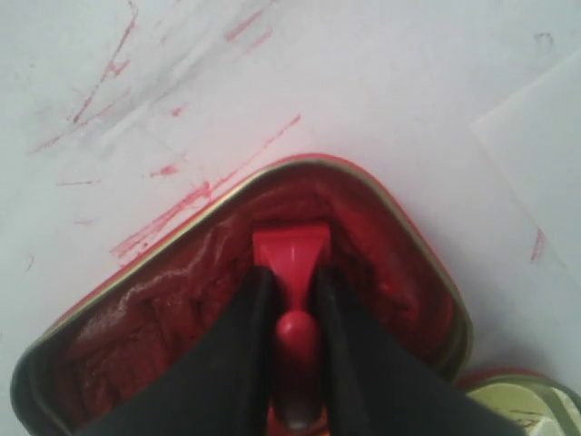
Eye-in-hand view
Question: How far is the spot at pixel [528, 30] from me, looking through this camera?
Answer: Its depth is about 5.0 inches.

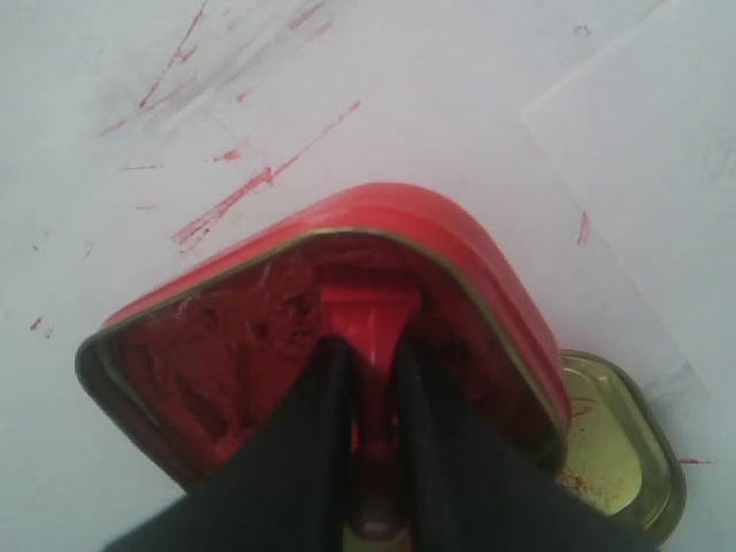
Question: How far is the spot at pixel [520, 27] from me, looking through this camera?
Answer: Its depth is about 7.0 inches.

